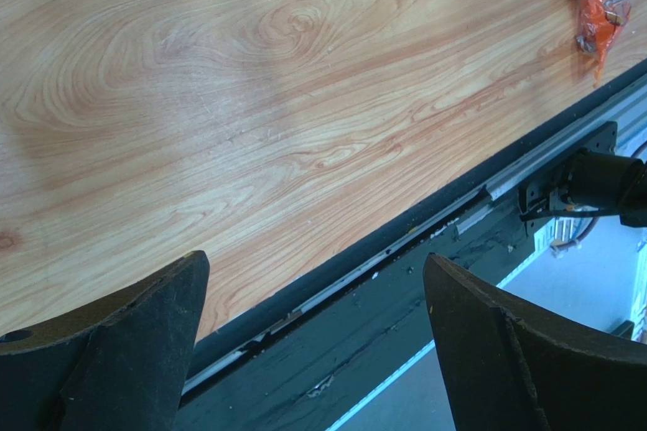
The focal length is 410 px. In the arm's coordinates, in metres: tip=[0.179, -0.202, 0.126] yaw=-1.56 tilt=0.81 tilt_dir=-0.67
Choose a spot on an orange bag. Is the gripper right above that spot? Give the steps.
Orange bag: pixel (606, 9)
Spot straight below the gripper: (208, 195)
Gap right in the image: about 0.396 m
Gap up in the image: about 0.143 m
Image right, in the arm's axes = (cos(yaw), sin(yaw)) = (cos(-1.56), sin(-1.56)) = (0.011, -1.000)
Image up, in the arm's axes = (-sin(yaw), cos(yaw)) = (1.000, 0.011)
Move = gap right * image right + gap up * image up = 0.396 * (0.011, -1.000) + 0.143 * (1.000, 0.011) = (0.147, -0.394) m
Target = tip + move = (0.179, -0.202) + (0.147, -0.394) = (0.326, -0.596) m
Length of the move = sqrt(0.147^2 + (-0.394)^2) = 0.421 m
Lined up (within 0.02 m)? 0.421 >= 0.02, so no
